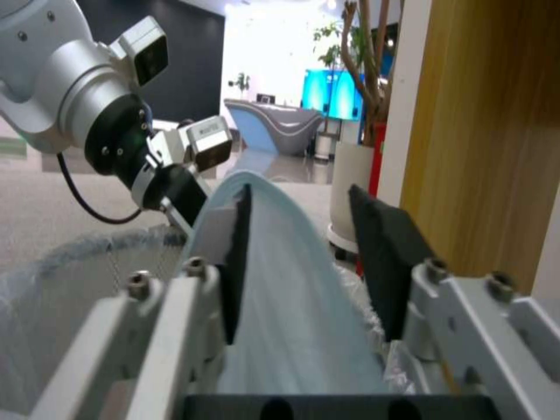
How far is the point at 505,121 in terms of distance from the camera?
1.157 ft

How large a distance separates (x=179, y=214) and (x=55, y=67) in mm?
144

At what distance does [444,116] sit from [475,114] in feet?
0.181

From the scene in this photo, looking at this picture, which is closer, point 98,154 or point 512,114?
point 98,154

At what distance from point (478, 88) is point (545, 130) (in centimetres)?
19.6

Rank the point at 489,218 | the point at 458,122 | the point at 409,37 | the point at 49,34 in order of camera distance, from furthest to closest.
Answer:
the point at 409,37 → the point at 489,218 → the point at 458,122 → the point at 49,34

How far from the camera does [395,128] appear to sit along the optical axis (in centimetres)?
107.6

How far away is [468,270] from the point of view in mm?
378

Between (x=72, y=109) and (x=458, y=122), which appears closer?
(x=72, y=109)

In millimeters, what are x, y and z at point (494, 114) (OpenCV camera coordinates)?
(256, -85, 338)

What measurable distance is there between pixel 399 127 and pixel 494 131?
2.482 ft

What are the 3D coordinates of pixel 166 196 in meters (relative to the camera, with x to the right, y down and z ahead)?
(-0.096, -0.008, 0.237)

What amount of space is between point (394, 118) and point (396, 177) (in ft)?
0.551

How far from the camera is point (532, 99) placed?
1.230ft

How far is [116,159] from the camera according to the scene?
0.827 feet

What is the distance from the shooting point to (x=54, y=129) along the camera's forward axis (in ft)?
0.831

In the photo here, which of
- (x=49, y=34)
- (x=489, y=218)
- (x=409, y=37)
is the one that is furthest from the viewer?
(x=409, y=37)

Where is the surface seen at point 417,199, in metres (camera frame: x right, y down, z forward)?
(0.147, -0.008, 0.305)

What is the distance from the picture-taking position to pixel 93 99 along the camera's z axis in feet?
0.801

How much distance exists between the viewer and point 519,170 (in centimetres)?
39.7

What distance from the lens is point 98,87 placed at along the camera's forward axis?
0.811 feet

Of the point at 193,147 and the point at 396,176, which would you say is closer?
the point at 193,147

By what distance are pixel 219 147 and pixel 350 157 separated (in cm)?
127.0
